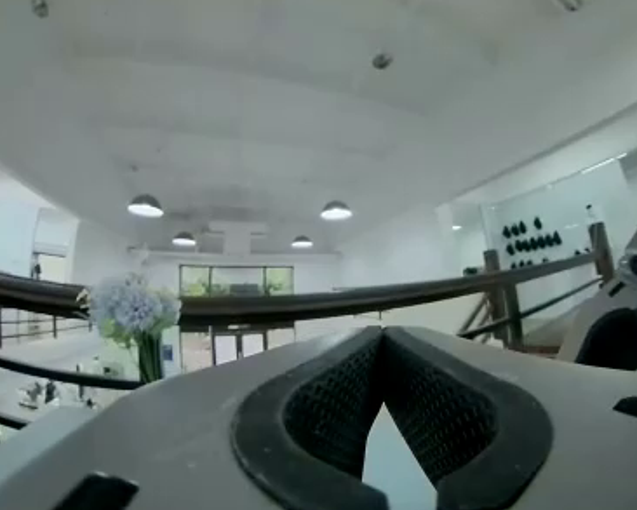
Out of the point at (474, 25) and the point at (413, 77), which one is the farther away?
=> The point at (413, 77)
In the actual world, the point at (509, 258) is how far from the point at (505, 251)?
=> Approx. 0.15 metres
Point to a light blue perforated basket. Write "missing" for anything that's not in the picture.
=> missing
